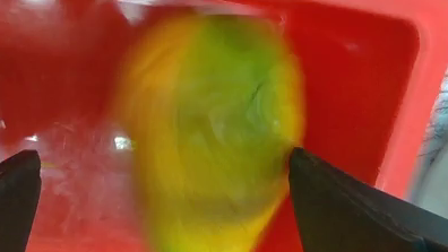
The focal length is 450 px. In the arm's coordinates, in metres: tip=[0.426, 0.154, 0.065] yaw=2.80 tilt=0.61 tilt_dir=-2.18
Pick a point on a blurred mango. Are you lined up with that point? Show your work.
Blurred mango: at (207, 145)
Spot straight below the gripper: (163, 161)
Offset right in the picture ≈ 0.010 m
Offset up in the picture ≈ 0.011 m
Picture right, in the arm's axes = (cos(yaw), sin(yaw)) = (cos(2.80), sin(2.80)) = (-0.942, 0.335)
Picture up, in the arm's axes = (-sin(yaw), cos(yaw)) = (-0.335, -0.942)
Move = offset right * picture right + offset up * picture up = 0.010 * (-0.942, 0.335) + 0.011 * (-0.335, -0.942) = (-0.013, -0.007) m
Goal = tip + move = (0.426, 0.154) + (-0.013, -0.007) = (0.413, 0.147) m
Distance to move = sqrt((-0.013)^2 + (-0.007)^2) = 0.015 m
Lined up (within 0.02 m)? 0.015 < 0.02, so yes
